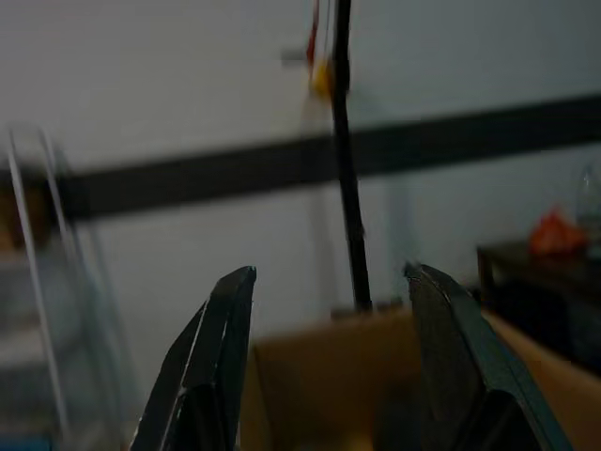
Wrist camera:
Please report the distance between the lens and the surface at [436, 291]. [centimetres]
That's 9.0 centimetres.

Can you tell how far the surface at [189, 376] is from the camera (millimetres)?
Looks like 68 millimetres.

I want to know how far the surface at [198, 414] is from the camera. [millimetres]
It's about 68 millimetres away.

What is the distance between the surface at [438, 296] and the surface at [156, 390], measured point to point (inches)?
They're about 2.5 inches apart.

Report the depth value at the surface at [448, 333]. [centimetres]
Around 8.2 centimetres.

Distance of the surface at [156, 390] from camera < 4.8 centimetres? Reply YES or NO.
NO

